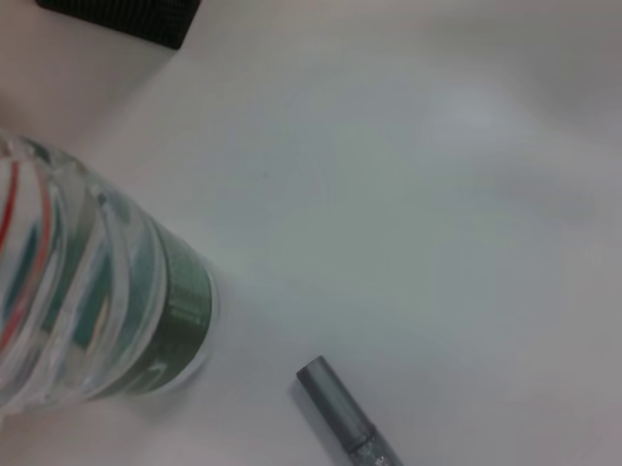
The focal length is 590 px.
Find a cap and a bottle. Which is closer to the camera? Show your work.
Cap: at (344, 416), depth: about 20.9 cm
Bottle: at (109, 298), depth: about 12.3 cm
Depths: 12.3 < 20.9
Closer to the camera: bottle
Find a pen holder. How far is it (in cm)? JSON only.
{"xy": [160, 21], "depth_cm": 23.9}
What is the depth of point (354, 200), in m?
0.237
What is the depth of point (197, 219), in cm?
24.0
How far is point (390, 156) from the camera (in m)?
0.240
